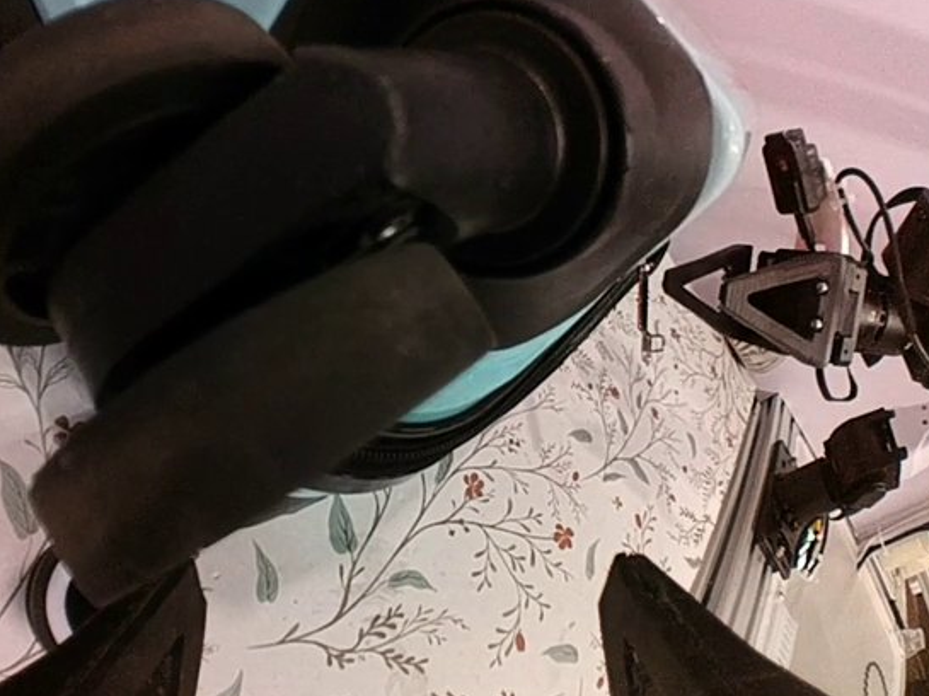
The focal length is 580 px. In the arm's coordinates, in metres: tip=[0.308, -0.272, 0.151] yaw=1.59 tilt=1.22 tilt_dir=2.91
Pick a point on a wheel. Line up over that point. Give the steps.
Wheel: at (94, 98)
Where the gripper would land: (192, 637)
Gap right in the picture: about -0.069 m
Gap up in the picture: about 0.022 m
Picture right, in the arm's axes = (cos(yaw), sin(yaw)) = (cos(1.59), sin(1.59)) = (-0.019, 1.000)
Picture up, in the arm's axes = (-sin(yaw), cos(yaw)) = (-1.000, -0.019)
Move = gap right * picture right + gap up * picture up = -0.069 * (-0.019, 1.000) + 0.022 * (-1.000, -0.019) = (-0.021, -0.069) m
New position = tip + move = (0.308, -0.272) + (-0.021, -0.069) = (0.287, -0.341) m
Length of the move = sqrt((-0.021)^2 + (-0.069)^2) = 0.072 m
Lined up before moving (within 0.02 m)? 0.072 >= 0.02, so no
